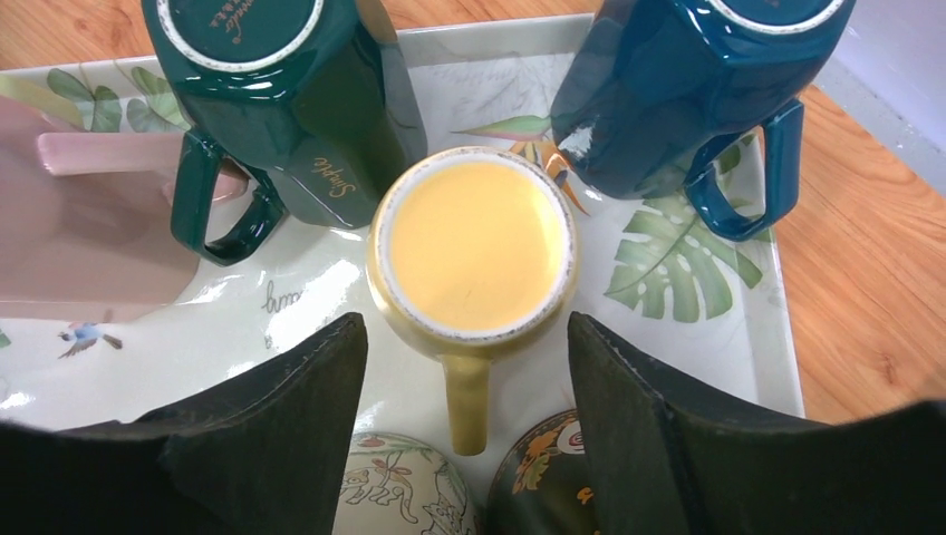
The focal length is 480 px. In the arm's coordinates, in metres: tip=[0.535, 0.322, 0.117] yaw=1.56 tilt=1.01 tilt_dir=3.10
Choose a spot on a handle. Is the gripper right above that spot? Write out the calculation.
Handle: at (464, 368)
Where the gripper would land: (449, 322)
Offset right in the image ≈ 0.005 m
Offset up in the image ≈ -0.014 m
Image right, in the arm's axes = (cos(yaw), sin(yaw)) = (cos(1.56), sin(1.56)) = (0.011, 1.000)
Image up, in the arm's axes = (-sin(yaw), cos(yaw)) = (-1.000, 0.011)
Move = offset right × image right + offset up × image up = 0.005 × (0.011, 1.000) + (-0.014) × (-1.000, 0.011) = (0.014, 0.005) m
New position = tip + move = (0.535, 0.322) + (0.014, 0.005) = (0.549, 0.327) m
Distance to move = √(0.014² + 0.005²) = 0.015 m
Lined up (within 0.02 m)? 0.015 < 0.02, so yes
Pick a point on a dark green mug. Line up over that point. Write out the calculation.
Dark green mug: at (283, 69)
Where the gripper would land: (449, 322)
Offset right in the image ≈ -0.045 m
Offset up in the image ≈ 0.069 m
Image right, in the arm's axes = (cos(yaw), sin(yaw)) = (cos(1.56), sin(1.56)) = (0.011, 1.000)
Image up, in the arm's axes = (-sin(yaw), cos(yaw)) = (-1.000, 0.011)
Move = offset right × image right + offset up × image up = -0.045 × (0.011, 1.000) + 0.069 × (-1.000, 0.011) = (-0.069, -0.044) m
New position = tip + move = (0.535, 0.322) + (-0.069, -0.044) = (0.466, 0.278) m
Distance to move = √((-0.069)² + (-0.044)²) = 0.082 m
Already lined up (within 0.02 m)? 0.082 ≥ 0.02, so no
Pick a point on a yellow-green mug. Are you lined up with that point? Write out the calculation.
Yellow-green mug: at (474, 234)
Where the gripper would land: (449, 322)
Offset right in the image ≈ 0.008 m
Offset up in the image ≈ 0.023 m
Image right, in the arm's axes = (cos(yaw), sin(yaw)) = (cos(1.56), sin(1.56)) = (0.011, 1.000)
Image up, in the arm's axes = (-sin(yaw), cos(yaw)) = (-1.000, 0.011)
Move = offset right × image right + offset up × image up = 0.008 × (0.011, 1.000) + 0.023 × (-1.000, 0.011) = (-0.023, 0.008) m
New position = tip + move = (0.535, 0.322) + (-0.023, 0.008) = (0.512, 0.330) m
Distance to move = √((-0.023)² + 0.008²) = 0.024 m
Lined up (within 0.02 m)? 0.024 ≥ 0.02, so no
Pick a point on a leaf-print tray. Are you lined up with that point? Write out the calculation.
Leaf-print tray: at (684, 290)
Where the gripper would land: (449, 322)
Offset right in the image ≈ 0.117 m
Offset up in the image ≈ 0.016 m
Image right, in the arm's axes = (cos(yaw), sin(yaw)) = (cos(1.56), sin(1.56)) = (0.011, 1.000)
Image up, in the arm's axes = (-sin(yaw), cos(yaw)) = (-1.000, 0.011)
Move = offset right × image right + offset up × image up = 0.117 × (0.011, 1.000) + 0.016 × (-1.000, 0.011) = (-0.015, 0.117) m
New position = tip + move = (0.535, 0.322) + (-0.015, 0.117) = (0.520, 0.439) m
Distance to move = √((-0.015)² + 0.117²) = 0.118 m
Lined up (within 0.02 m)? 0.118 ≥ 0.02, so no
